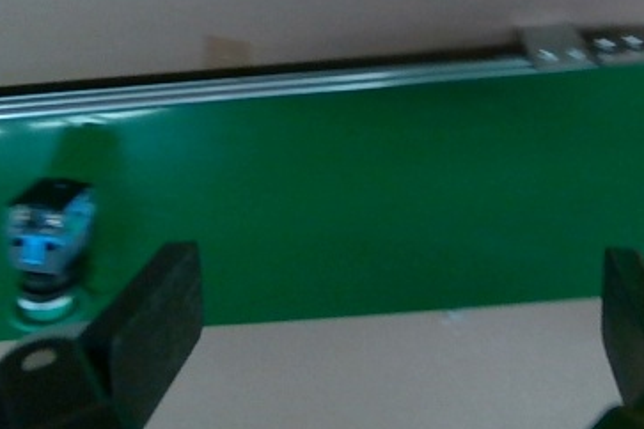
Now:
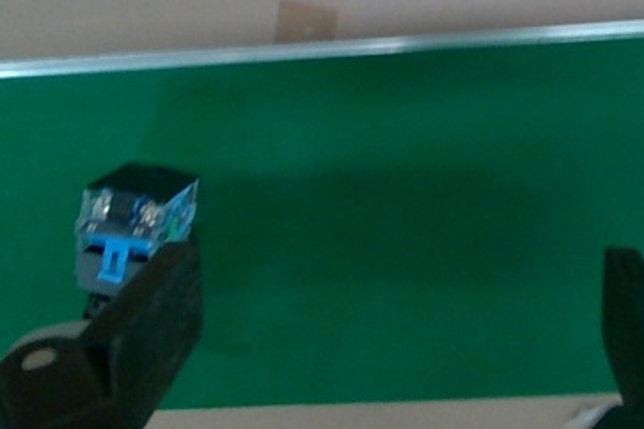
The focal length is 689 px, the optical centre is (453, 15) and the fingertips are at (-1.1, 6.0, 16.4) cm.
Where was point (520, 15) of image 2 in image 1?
[385, 44]
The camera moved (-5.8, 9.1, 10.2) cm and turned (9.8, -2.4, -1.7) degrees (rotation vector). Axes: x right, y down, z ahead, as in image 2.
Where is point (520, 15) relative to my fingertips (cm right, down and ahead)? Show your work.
Same point in image 1: (385, 44)
Lens distortion: small
With the camera's turn undone = (385, 44) rotated by (-9.8, 2.4, 1.7) degrees = (410, 162)
Disparity in y = 162 - 15 = 147 px
Pixels from centre = 162 - 15 = 147 px
Depth = (focal length * move down - pixels from centre * move ahead) / disparity = (689 * 9.1 - 147 * 10.2) / 147 = (6269.9 - 1499.4) / 147 = 4770.5 / 147 = 32.5 cm
Right of the camera = (x - centre x) * depth / focal length = (520 - 453) * 32.5 / 689 = 3.2 cm
Down from the camera = (y - centre y) * depth / focal length = (15 - 15) * 32.5 / 689 = 0.0 cm
From the fingertips = (right, down, depth) - fingertips = (3.2, 0.0, 32.5) - (-1.1, 6.0, 16.4) = (4.3, -6.0, 16.1) cm
Between the fingers? no
